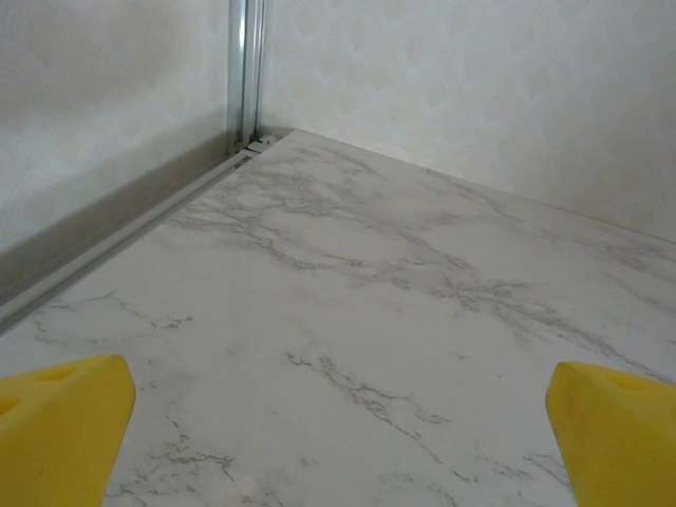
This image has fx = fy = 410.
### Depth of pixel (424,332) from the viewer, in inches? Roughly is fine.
11 inches

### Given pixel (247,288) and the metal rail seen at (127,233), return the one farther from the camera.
the metal rail seen at (127,233)

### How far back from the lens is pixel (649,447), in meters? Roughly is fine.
0.07 meters

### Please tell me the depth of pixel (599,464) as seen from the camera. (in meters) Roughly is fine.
0.08 meters

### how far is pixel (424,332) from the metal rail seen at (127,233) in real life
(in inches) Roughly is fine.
9 inches

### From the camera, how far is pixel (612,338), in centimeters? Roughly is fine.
30 centimeters

